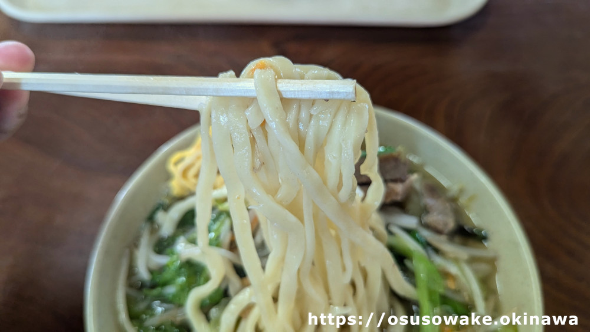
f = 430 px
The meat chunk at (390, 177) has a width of 23 mm.
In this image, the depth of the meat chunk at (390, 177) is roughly 194 mm.
